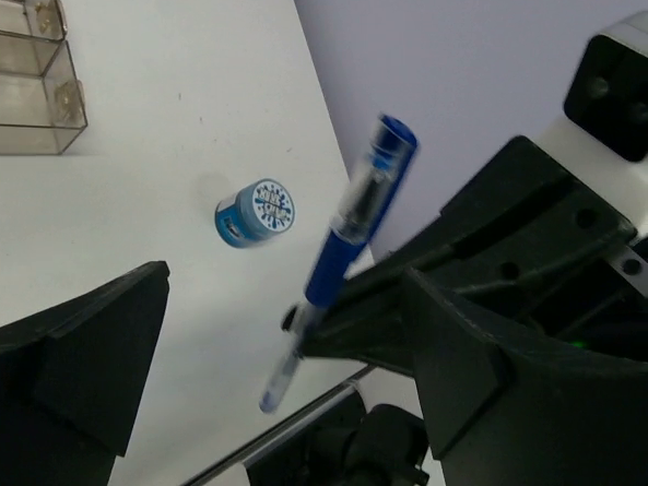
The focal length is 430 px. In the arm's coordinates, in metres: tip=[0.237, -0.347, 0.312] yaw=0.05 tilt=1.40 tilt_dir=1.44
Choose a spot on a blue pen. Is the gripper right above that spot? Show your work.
Blue pen: pixel (377, 179)
Going straight down, the gripper lands at: (280, 275)
Gap right in the image ~ -0.015 m, after correcting for the viewing angle (in raw pixels, the point is right of the landing spot)
Gap up in the image ~ 0.011 m
Image right, in the arm's axes = (cos(yaw), sin(yaw)) = (cos(0.05), sin(0.05)) = (0.999, 0.050)
Image up, in the arm's axes = (-sin(yaw), cos(yaw)) = (-0.050, 0.999)
Move = gap right * image right + gap up * image up = -0.015 * (0.999, 0.050) + 0.011 * (-0.050, 0.999) = (-0.016, 0.010) m
Target = tip + move = (0.237, -0.347) + (-0.016, 0.010) = (0.221, -0.337) m
Distance to move = sqrt((-0.016)**2 + 0.010**2) = 0.019 m
Lined up (within 0.02 m)? 0.019 < 0.02, so yes
